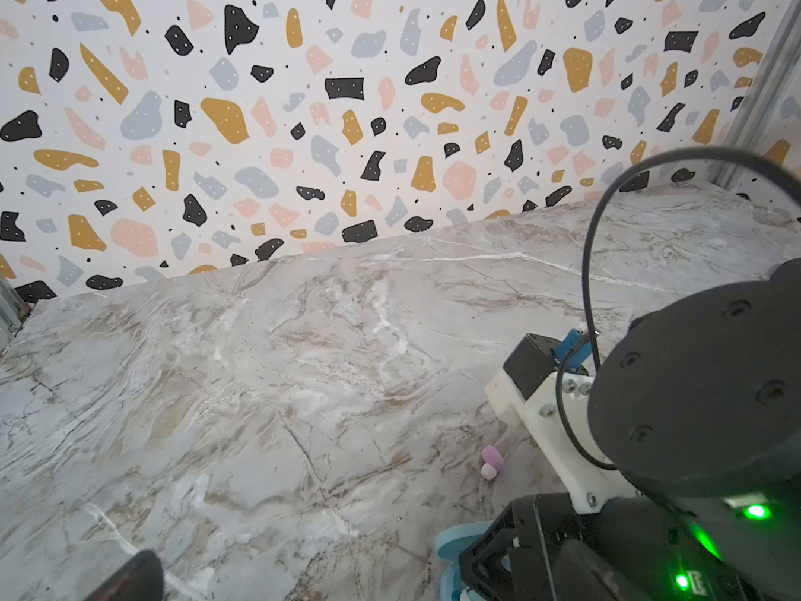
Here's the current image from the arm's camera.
Sideways adjustment for the case at (458, 592)? Round it. 7 cm to the right.
Forward gap along the gripper's pointing direction between gripper tips and the case at (458, 592)? Round it. Approximately 11 cm.
Which direction, up or down in its own view, must the hand go to point right at the case at (458, 592)? Down.
